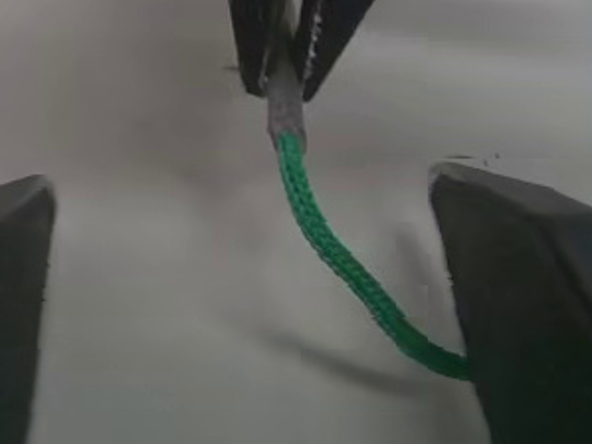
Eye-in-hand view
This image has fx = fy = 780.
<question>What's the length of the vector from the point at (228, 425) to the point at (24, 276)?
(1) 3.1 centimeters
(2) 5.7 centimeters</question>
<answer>1</answer>
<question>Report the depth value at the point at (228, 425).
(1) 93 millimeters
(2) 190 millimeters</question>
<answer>1</answer>
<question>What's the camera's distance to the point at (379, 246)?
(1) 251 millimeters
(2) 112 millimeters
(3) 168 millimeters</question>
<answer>2</answer>
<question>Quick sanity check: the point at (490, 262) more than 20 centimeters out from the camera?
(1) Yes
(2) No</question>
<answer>2</answer>
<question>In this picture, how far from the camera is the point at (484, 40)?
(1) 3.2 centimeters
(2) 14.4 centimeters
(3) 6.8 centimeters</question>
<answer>2</answer>
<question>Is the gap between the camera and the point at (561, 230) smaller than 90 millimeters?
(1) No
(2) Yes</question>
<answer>2</answer>
